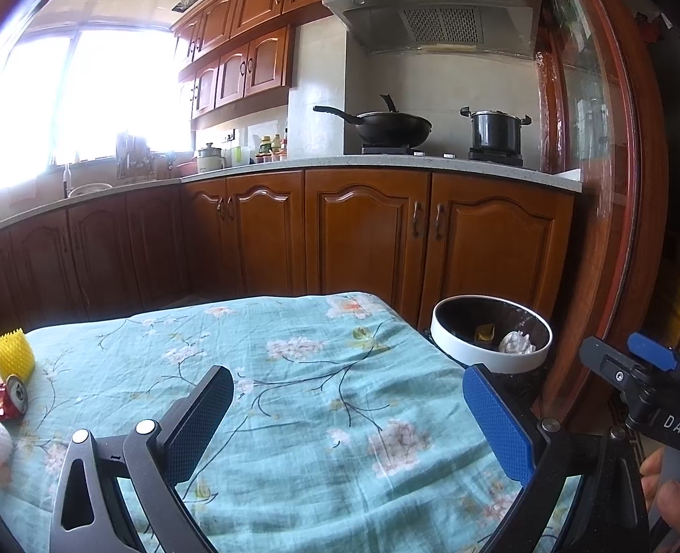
### Estimate how far the spot at (415,96) lies from the spot at (342,423) in the physical scene. [cm]
144.0 cm

### Along the viewing direction, how far away is the spot at (415,96), in cm?
116.0 cm

### Please report the distance between the lens and the spot at (284,372). [cm]
31.6 cm

### Find how much deeper the spot at (578,408) is than the spot at (378,362) in this image. [cm]
13.7 cm

### Tell me the distance from the viewpoint to the spot at (164,117). [cm]
158.4 cm

